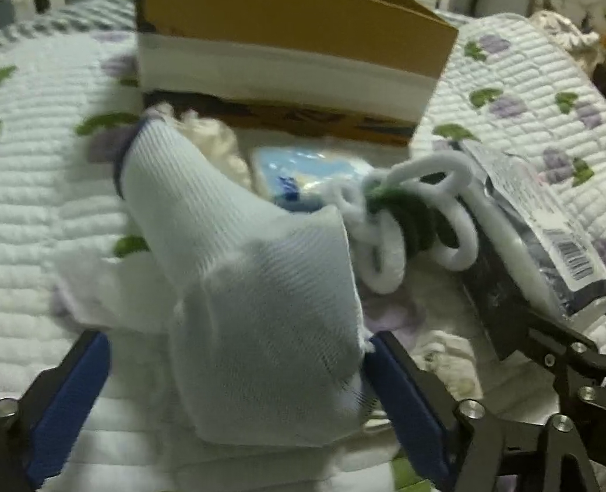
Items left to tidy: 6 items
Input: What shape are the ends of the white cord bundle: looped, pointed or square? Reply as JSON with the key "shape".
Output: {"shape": "looped"}
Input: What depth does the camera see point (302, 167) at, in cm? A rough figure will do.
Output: ~19 cm.
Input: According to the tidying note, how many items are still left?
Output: 6 items
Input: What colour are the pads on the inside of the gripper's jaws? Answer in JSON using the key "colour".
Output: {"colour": "blue"}
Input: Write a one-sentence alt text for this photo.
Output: A robot gripper hovers over a quilted floral cover holding a pale sock-like fabric item, a tied cord, packets and a box.
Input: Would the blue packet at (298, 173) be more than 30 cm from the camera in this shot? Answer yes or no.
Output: No.
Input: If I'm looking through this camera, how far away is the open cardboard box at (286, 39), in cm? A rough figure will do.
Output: ~19 cm.
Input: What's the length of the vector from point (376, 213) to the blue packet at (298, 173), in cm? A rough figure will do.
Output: ~5 cm.
